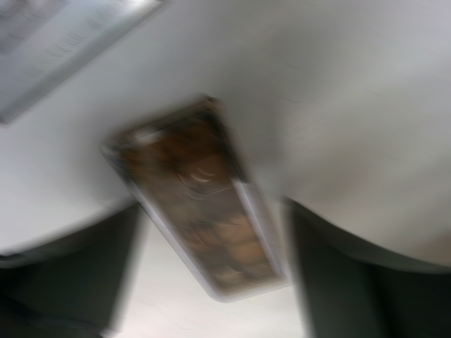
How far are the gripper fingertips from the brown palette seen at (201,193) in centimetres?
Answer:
1.4 cm.
